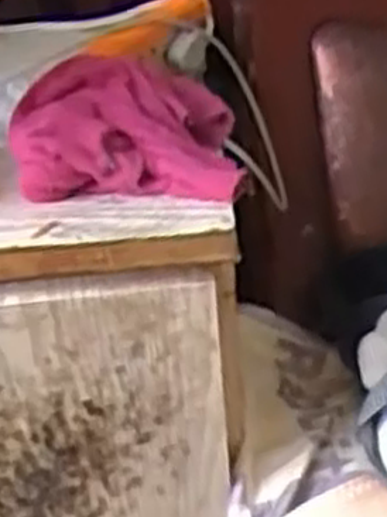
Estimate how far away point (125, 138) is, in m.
0.685
